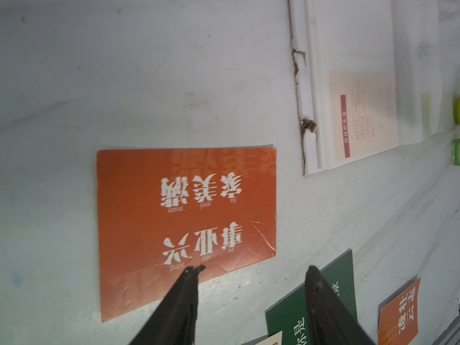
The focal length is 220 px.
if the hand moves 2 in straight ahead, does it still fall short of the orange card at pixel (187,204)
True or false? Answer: True
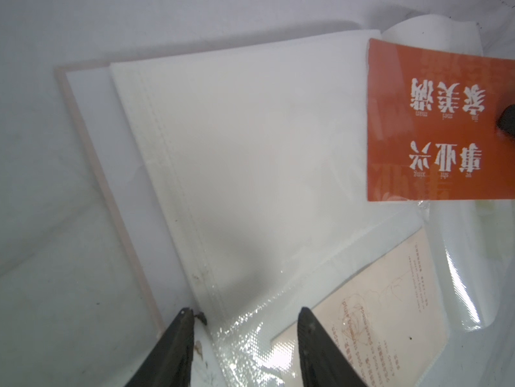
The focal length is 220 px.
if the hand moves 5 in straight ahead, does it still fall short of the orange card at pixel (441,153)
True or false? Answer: False
